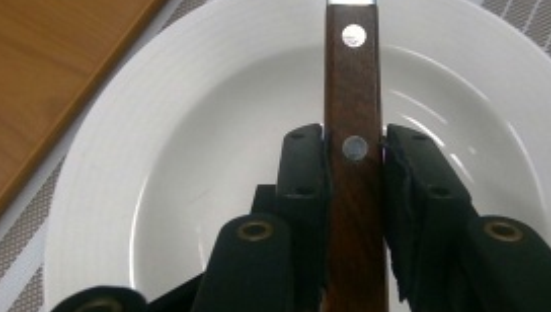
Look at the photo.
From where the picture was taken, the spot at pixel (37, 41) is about 23.1 cm away.
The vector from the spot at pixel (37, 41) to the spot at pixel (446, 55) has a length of 19.8 cm.
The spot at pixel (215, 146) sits 19.3 cm from the camera.
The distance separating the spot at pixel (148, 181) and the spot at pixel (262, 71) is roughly 6.5 cm.
